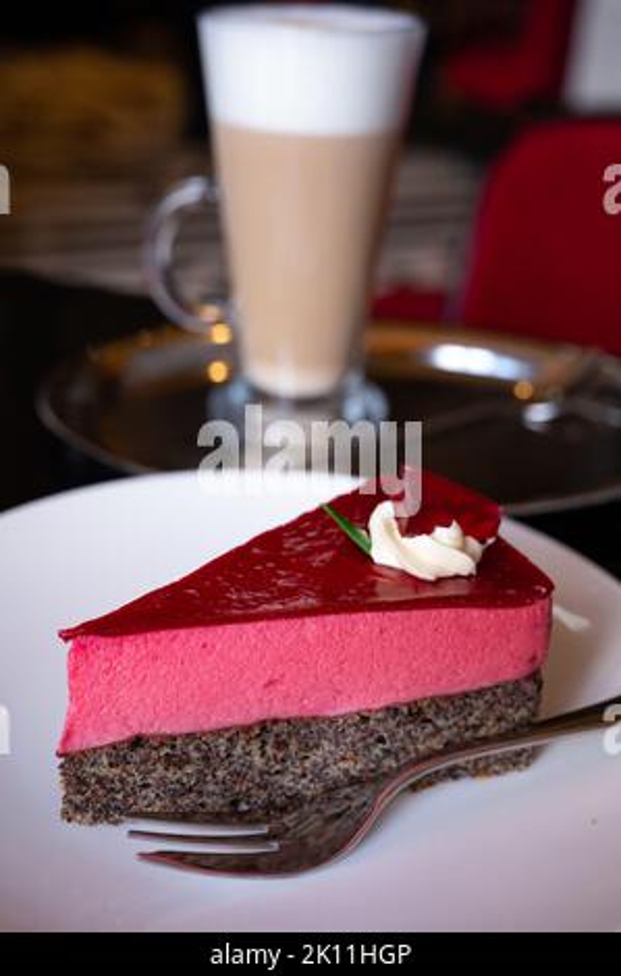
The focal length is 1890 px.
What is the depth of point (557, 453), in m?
0.607
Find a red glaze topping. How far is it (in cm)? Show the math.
Location: (335, 572)
Endpoints: (61, 634), (509, 547)
Apparent size = √((509 - 61)² + (634 - 547)²) = 456 px
True size ≈ 10.7 cm
Depth = focal length · true size / apparent size = 1890 · 10.7 / 456 = 44.3 cm
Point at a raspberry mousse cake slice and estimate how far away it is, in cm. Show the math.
Location: (308, 663)
Endpoints: (59, 750), (545, 576)
Apparent size = √((545 - 59)² + (750 - 576)²) = 516 px
True size ≈ 12.1 cm
Depth = focal length · true size / apparent size = 1890 · 12.1 / 516 = 44.3 cm
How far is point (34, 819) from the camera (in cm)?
40.5
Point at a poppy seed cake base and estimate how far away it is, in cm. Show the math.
Location: (289, 756)
Endpoints: (65, 794), (534, 715)
Apparent size = √((534 - 65)² + (794 - 715)²) = 476 px
True size ≈ 11.2 cm
Depth = focal length · true size / apparent size = 1890 · 11.2 / 476 = 44.5 cm
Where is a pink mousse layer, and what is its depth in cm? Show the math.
Location: (291, 667)
Endpoints: (71, 696), (549, 634)
Apparent size = √((549 - 71)² + (696 - 634)²) = 482 px
True size ≈ 11.3 cm
Depth = focal length · true size / apparent size = 1890 · 11.3 / 482 = 44.3 cm
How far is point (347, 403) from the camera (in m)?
0.646
